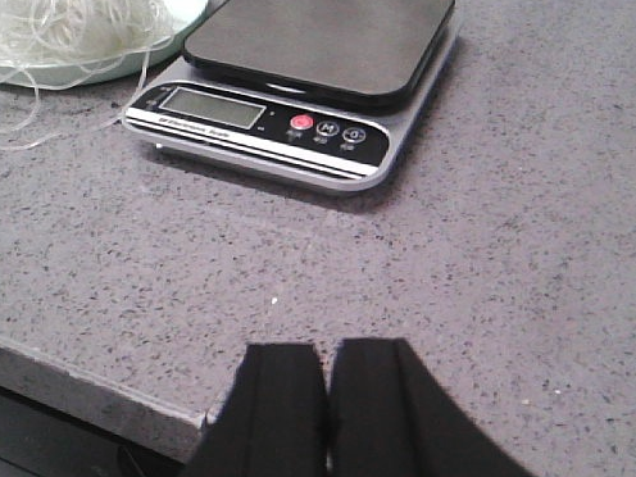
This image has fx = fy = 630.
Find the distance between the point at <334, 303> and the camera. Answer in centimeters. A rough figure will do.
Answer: 27
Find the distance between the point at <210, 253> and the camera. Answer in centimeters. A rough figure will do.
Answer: 29
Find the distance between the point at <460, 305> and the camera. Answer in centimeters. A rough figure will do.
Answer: 27
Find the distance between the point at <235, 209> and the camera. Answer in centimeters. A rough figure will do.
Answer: 32
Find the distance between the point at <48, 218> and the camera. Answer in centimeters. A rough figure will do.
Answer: 31
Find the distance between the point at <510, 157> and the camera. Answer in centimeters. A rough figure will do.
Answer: 35
